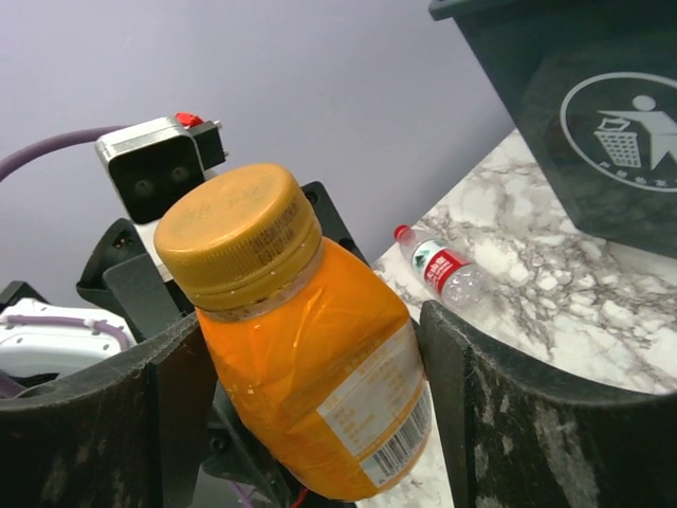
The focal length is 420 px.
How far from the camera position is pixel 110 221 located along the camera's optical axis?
0.61 metres

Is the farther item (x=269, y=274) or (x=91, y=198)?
(x=91, y=198)

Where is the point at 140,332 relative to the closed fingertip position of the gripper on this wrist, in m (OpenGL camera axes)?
(-0.077, -0.012, -0.020)

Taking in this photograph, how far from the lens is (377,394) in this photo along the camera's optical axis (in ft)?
0.37

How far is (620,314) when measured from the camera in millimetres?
443

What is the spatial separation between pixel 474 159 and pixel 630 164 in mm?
462

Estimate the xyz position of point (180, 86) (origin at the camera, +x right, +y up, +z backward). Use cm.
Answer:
(-23.0, 24.3, -58.7)

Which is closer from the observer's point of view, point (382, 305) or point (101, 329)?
point (382, 305)

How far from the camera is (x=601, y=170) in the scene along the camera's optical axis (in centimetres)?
39.7

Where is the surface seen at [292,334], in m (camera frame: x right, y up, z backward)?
(-0.012, -0.018, -0.098)

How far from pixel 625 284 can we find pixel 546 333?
0.333 feet

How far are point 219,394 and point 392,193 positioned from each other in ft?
2.21

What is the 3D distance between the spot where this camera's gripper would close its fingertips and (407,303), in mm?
518

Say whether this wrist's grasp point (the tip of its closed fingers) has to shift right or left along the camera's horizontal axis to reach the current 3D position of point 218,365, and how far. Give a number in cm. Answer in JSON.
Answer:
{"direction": "left", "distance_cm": 2.7}

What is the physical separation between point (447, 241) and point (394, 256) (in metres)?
0.10

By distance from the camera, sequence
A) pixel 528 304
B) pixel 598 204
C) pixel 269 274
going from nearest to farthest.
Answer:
pixel 269 274
pixel 598 204
pixel 528 304

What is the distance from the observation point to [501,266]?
23.05 inches

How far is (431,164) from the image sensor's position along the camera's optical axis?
784mm

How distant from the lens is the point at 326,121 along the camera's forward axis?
0.68 metres

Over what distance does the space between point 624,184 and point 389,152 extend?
41.5 cm

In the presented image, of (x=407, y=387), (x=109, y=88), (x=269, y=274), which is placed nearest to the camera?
(x=269, y=274)

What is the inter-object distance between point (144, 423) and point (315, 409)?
40 mm

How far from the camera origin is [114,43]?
1.769 feet

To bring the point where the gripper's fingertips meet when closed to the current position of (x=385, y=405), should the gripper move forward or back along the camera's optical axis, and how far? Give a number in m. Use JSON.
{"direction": "back", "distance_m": 0.032}

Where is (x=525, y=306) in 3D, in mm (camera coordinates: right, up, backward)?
(231, -62, -521)

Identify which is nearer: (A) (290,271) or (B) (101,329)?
(A) (290,271)

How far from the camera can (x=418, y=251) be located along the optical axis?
0.62 metres
